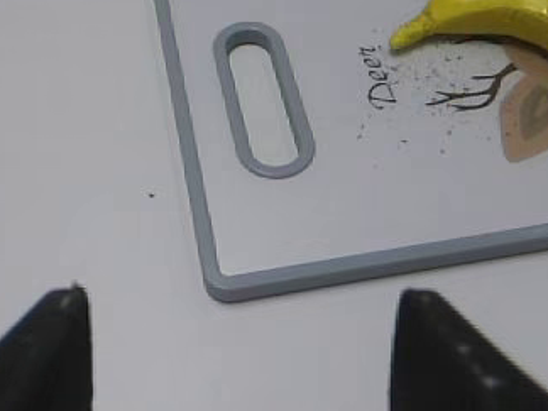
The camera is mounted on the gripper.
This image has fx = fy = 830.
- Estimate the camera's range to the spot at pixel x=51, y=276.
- 367 mm
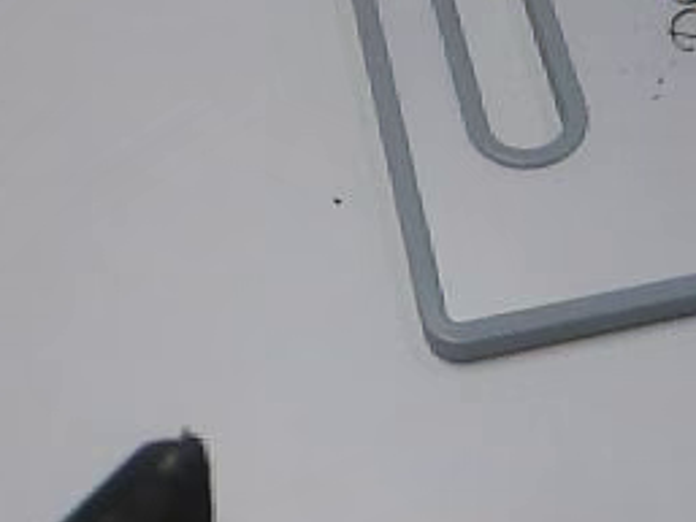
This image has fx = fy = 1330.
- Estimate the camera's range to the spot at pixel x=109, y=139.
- 429 mm
